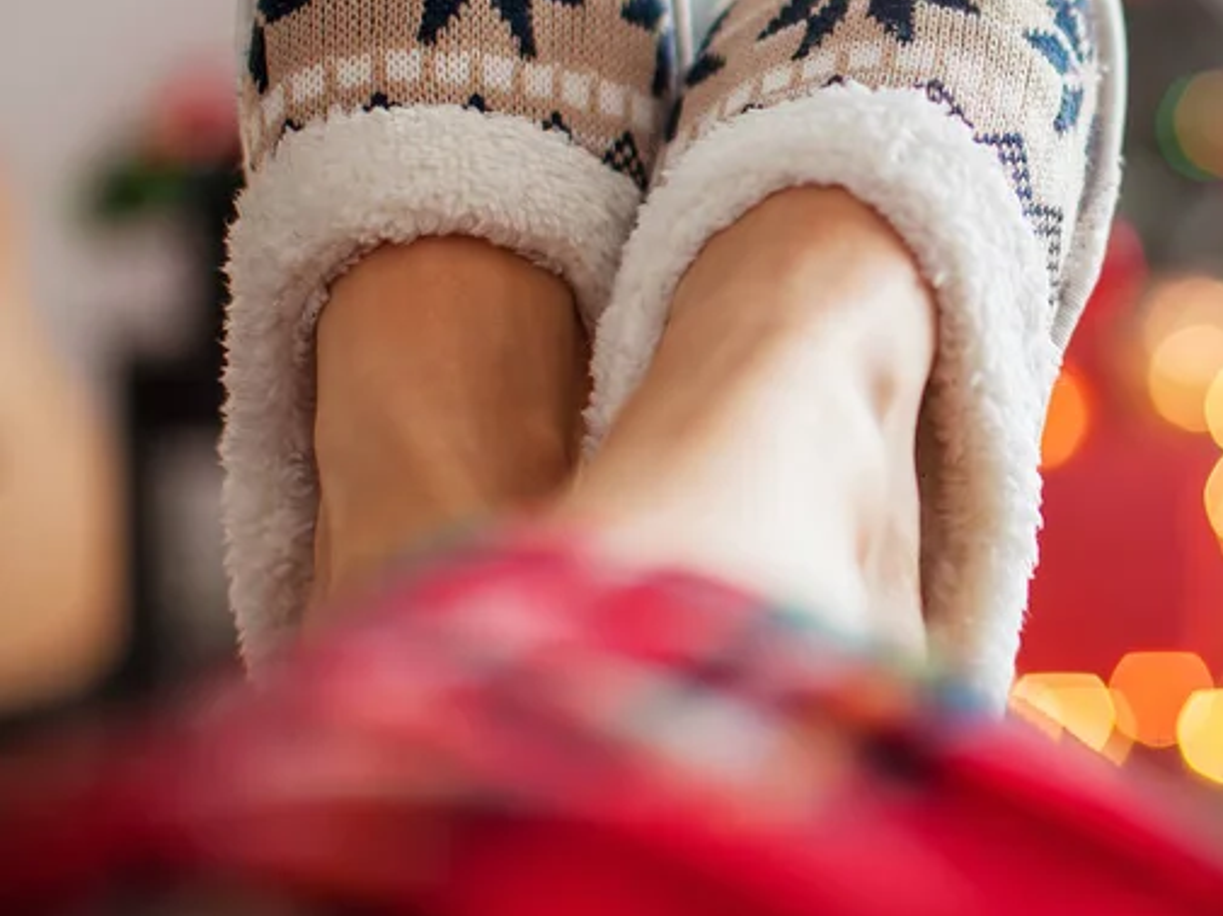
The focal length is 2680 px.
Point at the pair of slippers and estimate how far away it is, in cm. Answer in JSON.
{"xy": [638, 136], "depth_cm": 62.1}
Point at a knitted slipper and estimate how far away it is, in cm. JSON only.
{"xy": [427, 64], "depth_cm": 60.7}
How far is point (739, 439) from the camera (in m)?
0.45
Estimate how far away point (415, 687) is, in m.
0.35
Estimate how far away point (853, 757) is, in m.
0.35
